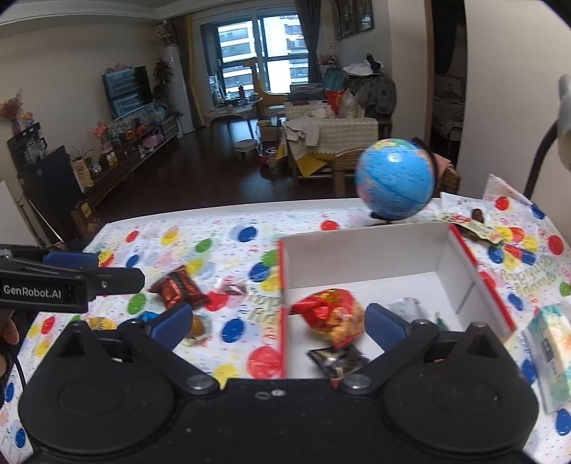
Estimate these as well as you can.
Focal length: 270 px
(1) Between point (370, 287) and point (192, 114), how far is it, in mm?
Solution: It's about 4895 millimeters.
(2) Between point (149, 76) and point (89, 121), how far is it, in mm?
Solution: It's about 1685 millimeters.
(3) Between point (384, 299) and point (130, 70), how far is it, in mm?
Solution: It's about 4420 millimeters.
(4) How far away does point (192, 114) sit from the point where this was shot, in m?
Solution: About 4.29 meters.
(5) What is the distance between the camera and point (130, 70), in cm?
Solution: It's roughly 291 centimeters from the lens.
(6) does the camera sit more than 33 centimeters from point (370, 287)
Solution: yes
